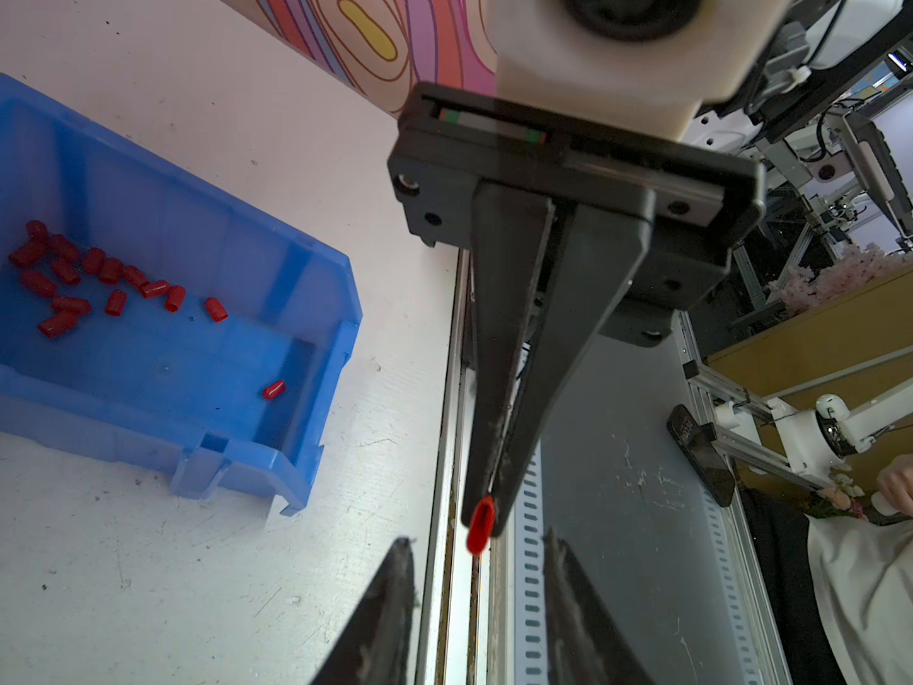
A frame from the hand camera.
Q1. Side offset from my fingertips to the blue bin located at 133,369? In centimetres, please. Round it. Format: JSON Positive means right.
A1. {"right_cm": -24}

Q2. How far does the hand have to reach forward to get level with the blue bin located at 133,369? In centimetres, please. Round it. Format: JSON
A2. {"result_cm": 19}

Q3. Robot, how far forward along the approach axis is the held sleeve located at 480,529 from your fingertips? In centimetres, please. Round it. Format: JSON
A3. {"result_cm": 1}

